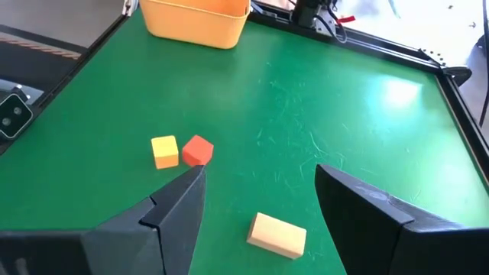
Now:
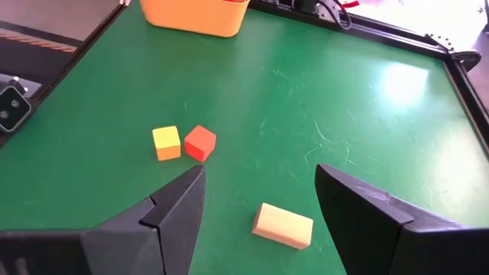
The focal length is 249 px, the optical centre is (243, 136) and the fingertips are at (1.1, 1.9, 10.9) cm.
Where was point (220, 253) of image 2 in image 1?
[216, 262]
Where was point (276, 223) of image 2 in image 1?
[271, 232]
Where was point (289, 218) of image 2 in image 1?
[283, 227]
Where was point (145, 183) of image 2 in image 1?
[143, 189]
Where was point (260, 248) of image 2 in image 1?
[255, 257]
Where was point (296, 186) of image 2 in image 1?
[290, 196]
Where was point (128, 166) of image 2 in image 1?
[127, 173]
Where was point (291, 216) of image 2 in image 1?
[285, 226]
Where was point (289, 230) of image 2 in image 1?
[283, 239]
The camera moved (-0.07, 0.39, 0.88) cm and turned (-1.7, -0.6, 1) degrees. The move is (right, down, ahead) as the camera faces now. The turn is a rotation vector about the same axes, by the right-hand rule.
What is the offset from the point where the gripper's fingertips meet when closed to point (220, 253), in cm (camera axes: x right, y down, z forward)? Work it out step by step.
In image 1: (216, 262)
Lens distortion: small
Without the rotation = (216, 262) rotated by (1.7, 0.6, -1) degrees = (221, 253)
Disparity in x = 221 − 220 = 1 px, too small to triangulate
Estimated depth ≈ 27.0 cm
Right of the camera = (x − centre x) × depth ÷ focal length = (220 − 243) × 27.0 ÷ 249 = -2.5 cm
Down from the camera = (y − centre y) × depth ÷ focal length = (253 − 136) × 27.0 ÷ 249 = 12.7 cm
Offset = (right, down, depth) − fingertips = (-2.5, 12.7, 27.0) − (1.1, 1.9, 10.9) = (-3.6, 10.8, 16.1) cm
If I closed now, would that point be between the fingertips? no
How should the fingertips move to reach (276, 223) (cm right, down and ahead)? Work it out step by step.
In image 1: (271, 232)
Lens distortion: small
Without the rotation = (271, 232) rotated by (1.7, 0.6, -1) degrees = (275, 223)
Disparity in x = 275 − 276 = -1 px, too small to triangulate
Estimated depth ≈ 27.0 cm
Right of the camera = (x − centre x) × depth ÷ focal length = (276 − 243) × 27.0 ÷ 249 = 3.6 cm
Down from the camera = (y − centre y) × depth ÷ focal length = (223 − 136) × 27.0 ÷ 249 = 9.4 cm
Offset = (right, down, depth) − fingertips = (3.6, 9.4, 27.0) − (1.1, 1.9, 10.9) = (2.5, 7.5, 16.1) cm
If I closed now, would that point be between the fingertips? no
